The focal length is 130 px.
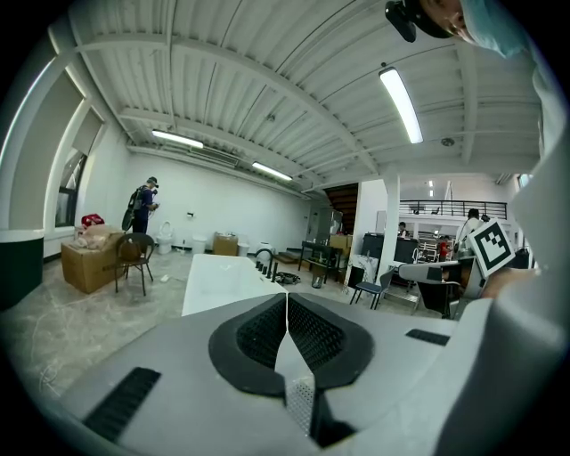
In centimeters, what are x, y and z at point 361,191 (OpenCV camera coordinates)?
(201.5, -96.7, 325.0)

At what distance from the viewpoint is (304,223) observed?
5.89 metres

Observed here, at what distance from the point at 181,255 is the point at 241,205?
7.736 feet

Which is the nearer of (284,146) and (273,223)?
(284,146)

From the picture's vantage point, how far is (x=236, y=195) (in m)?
4.20

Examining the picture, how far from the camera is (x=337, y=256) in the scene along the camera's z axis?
10.716 feet

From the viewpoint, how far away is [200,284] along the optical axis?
1405 millimetres

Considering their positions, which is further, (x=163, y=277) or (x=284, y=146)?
(x=284, y=146)

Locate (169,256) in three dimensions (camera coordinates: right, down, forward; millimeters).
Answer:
(-2796, 699, 2623)

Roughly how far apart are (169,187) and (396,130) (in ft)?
17.41

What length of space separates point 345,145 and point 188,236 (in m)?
4.58

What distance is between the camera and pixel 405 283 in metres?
2.04

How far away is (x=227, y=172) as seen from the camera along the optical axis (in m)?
3.71

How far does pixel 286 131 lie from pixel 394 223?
2904 mm

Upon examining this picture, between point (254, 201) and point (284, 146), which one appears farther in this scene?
point (254, 201)

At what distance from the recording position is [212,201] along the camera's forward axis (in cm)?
377.3

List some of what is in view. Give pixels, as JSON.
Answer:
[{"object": "mat", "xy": [300, 398]}]

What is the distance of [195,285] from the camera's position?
826mm
